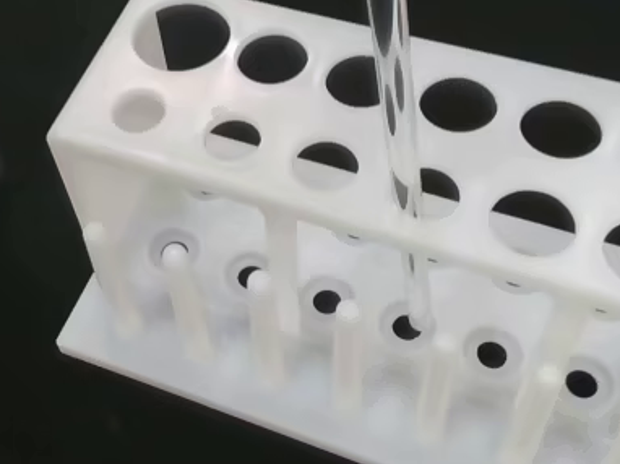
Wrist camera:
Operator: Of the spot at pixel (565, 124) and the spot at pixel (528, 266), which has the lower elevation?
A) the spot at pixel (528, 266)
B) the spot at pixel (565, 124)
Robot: B
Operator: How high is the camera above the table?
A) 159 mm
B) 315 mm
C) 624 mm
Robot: B
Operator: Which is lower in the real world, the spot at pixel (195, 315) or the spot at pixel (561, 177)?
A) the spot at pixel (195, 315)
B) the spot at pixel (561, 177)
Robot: A
